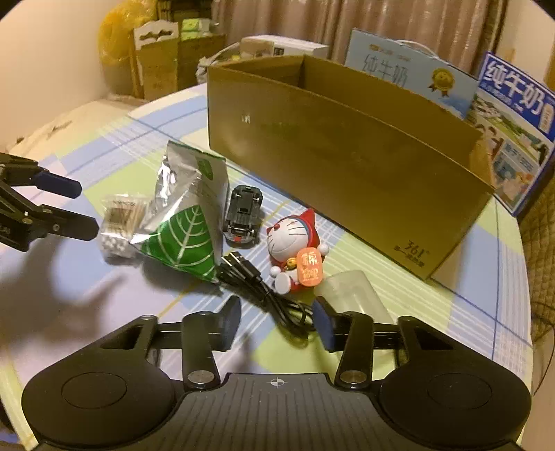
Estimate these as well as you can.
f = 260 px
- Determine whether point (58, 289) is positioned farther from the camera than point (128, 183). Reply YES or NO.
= NO
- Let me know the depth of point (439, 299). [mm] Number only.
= 230
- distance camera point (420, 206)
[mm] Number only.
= 201
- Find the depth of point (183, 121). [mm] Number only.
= 413
